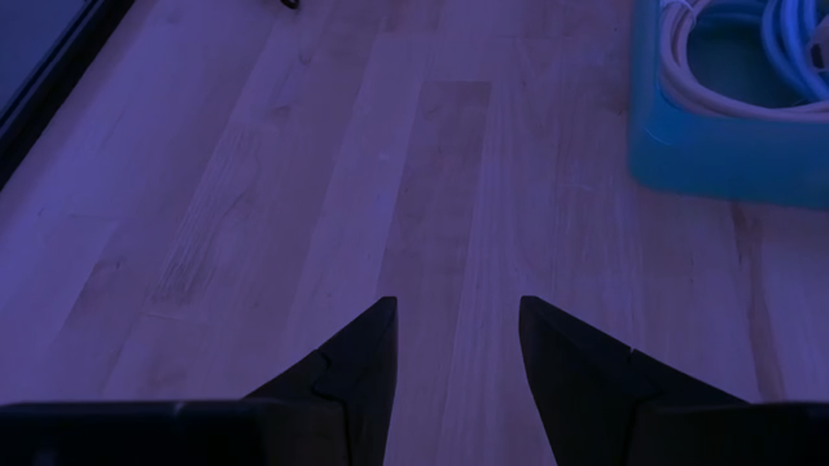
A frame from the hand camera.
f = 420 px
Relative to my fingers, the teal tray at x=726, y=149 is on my right.
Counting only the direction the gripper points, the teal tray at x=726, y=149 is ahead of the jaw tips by 106 millimetres.
